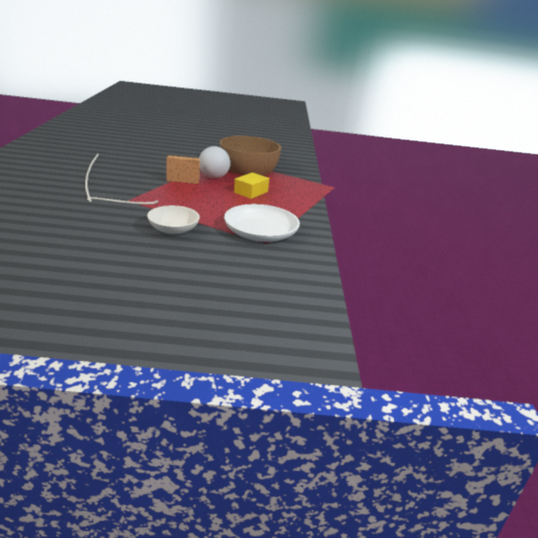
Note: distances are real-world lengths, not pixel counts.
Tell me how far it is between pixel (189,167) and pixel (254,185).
about 143 mm

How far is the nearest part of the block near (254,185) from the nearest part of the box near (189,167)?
about 82 mm

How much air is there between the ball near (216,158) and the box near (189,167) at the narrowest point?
about 12 mm

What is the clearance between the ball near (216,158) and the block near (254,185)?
about 52 mm

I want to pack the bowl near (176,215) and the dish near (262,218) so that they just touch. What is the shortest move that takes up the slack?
about 43 mm

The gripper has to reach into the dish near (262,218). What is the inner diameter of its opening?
about 124 mm

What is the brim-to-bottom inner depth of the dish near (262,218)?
about 19 mm

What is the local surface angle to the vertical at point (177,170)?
about 0 degrees

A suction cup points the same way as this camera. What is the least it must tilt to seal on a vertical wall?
about 29 degrees

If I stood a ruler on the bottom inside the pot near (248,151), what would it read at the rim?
about 53 mm

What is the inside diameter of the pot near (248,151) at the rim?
about 130 mm

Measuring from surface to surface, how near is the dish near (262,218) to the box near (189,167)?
about 171 mm

